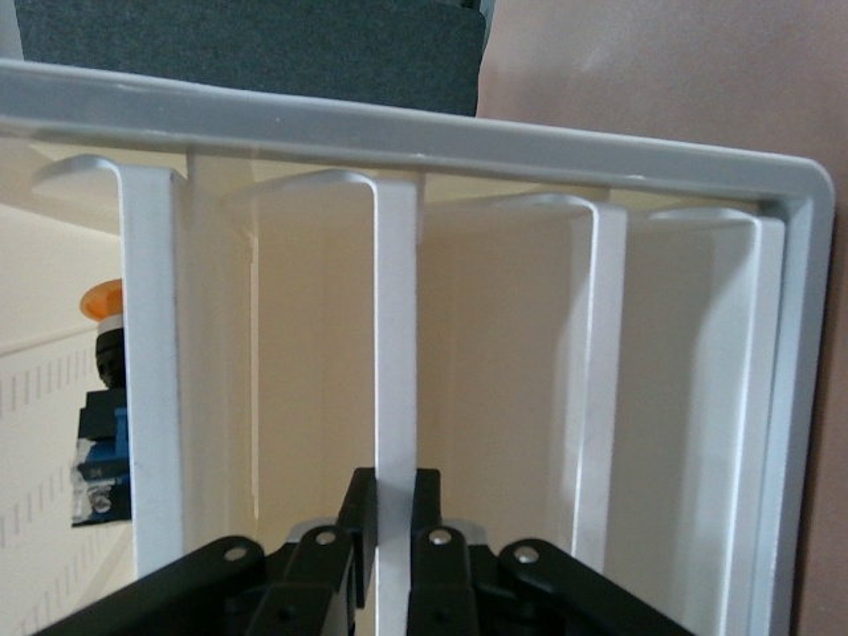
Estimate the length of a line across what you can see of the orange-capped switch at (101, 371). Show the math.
Physical size ≈ 7.6 cm
Opposite edges: (101, 284), (101, 522)
Size in the image = 522 - 284 = 238 px
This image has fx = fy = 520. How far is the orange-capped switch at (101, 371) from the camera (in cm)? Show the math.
Distance from the camera = focal length × physical size / size in the image = 520 × 7.6 / 238 = 16.6 cm
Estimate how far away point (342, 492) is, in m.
0.301
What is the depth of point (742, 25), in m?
0.223
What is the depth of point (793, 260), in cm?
18.3
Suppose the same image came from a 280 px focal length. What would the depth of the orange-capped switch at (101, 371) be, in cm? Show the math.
Distance from the camera = focal length × physical size / size in the image = 280 × 7.6 / 238 = 8.9 cm
